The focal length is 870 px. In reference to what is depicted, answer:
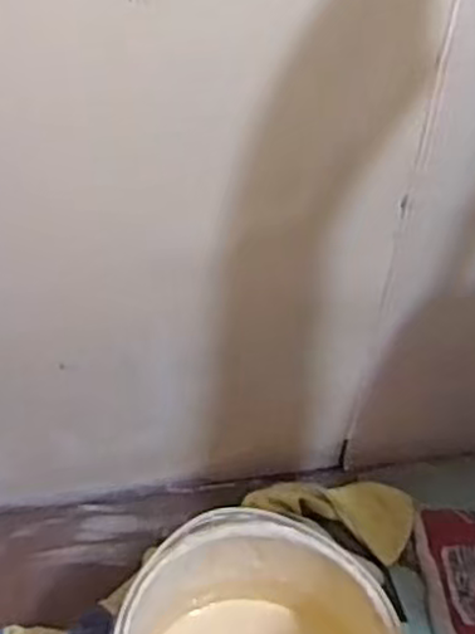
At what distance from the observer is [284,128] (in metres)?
0.574

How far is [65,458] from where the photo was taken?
2.580ft

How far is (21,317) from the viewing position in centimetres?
66.6

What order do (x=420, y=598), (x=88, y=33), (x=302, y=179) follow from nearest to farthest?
1. (x=88, y=33)
2. (x=302, y=179)
3. (x=420, y=598)

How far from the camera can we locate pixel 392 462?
0.924 metres

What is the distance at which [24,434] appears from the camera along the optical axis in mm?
758

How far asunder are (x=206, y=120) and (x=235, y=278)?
142 millimetres

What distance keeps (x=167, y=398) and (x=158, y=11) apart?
0.347 meters

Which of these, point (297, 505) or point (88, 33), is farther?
point (297, 505)

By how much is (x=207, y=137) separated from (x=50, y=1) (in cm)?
13.0

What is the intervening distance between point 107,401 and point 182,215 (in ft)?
0.704

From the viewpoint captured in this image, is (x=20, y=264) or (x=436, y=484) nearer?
(x=20, y=264)

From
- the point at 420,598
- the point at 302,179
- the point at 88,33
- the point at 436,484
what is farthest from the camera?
the point at 436,484

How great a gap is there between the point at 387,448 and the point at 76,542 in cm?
33.4

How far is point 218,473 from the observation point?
2.731 ft

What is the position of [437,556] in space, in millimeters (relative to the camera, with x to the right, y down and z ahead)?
(184, 219, 810)

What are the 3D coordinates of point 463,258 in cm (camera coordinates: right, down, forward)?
(18.1, -4.7, 70.2)

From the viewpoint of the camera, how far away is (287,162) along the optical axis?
59.5 cm

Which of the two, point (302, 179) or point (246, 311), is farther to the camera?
point (246, 311)

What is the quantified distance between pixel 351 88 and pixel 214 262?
15.7 centimetres

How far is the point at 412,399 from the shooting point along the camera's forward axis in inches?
36.02

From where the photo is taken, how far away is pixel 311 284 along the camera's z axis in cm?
68.6

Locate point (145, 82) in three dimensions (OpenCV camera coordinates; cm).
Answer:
(-5.6, -14.2, 52.7)
